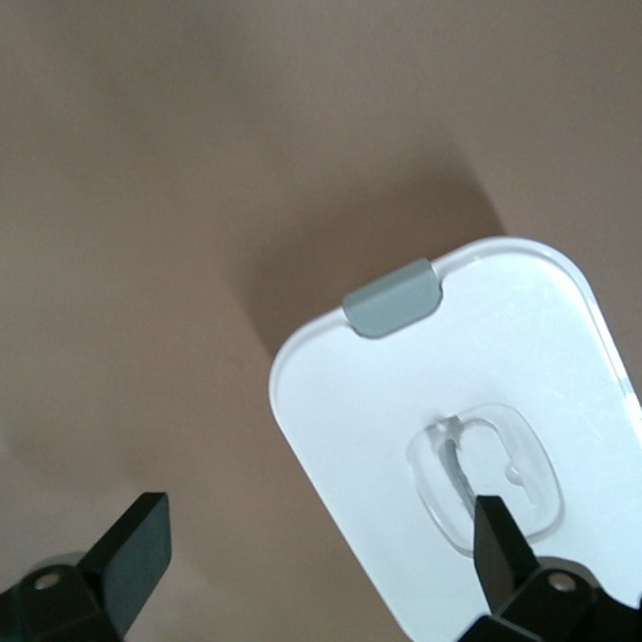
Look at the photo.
* **end effector approach distance the lid at pixel x=464, y=377:** 19cm
* **planar gripper move to the lid at pixel x=464, y=377:** right 9cm, up 1cm
